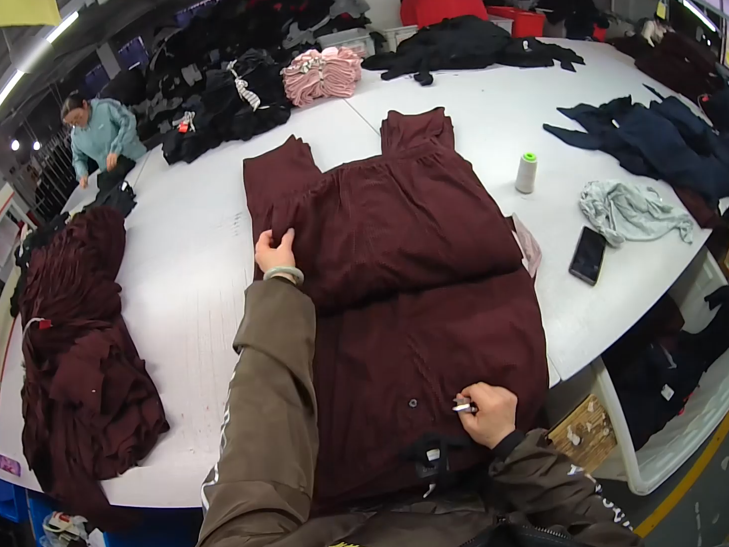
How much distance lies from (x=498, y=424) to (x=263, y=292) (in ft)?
1.346

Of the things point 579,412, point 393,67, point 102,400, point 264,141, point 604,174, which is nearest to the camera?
point 102,400

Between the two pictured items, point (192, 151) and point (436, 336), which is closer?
point (436, 336)

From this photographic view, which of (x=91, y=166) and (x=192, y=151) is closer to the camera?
(x=192, y=151)

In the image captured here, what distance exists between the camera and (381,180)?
0.602 metres

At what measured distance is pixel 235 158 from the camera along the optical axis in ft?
3.872

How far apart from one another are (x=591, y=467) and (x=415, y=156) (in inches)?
34.06

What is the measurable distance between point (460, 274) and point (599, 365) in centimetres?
49.1

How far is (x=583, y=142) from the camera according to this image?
82.7cm

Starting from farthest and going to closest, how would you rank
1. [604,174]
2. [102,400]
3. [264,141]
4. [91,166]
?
[91,166], [264,141], [604,174], [102,400]

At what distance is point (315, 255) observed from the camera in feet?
1.858

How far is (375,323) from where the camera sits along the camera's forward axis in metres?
0.553

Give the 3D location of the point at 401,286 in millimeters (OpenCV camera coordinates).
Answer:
(66, 23, 551)

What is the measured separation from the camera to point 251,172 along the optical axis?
95.3 centimetres

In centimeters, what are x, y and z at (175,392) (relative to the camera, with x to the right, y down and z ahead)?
(-43.9, 28.2, 58.1)

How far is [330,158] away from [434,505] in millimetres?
974

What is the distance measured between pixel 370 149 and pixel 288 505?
3.172 feet

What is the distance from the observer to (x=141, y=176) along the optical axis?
1.408m

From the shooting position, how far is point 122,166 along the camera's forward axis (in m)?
1.606

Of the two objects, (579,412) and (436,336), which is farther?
(579,412)

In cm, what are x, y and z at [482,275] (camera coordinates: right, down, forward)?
(22.3, 0.4, 55.2)

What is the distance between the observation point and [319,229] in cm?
57.5

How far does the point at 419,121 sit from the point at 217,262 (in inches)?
30.39
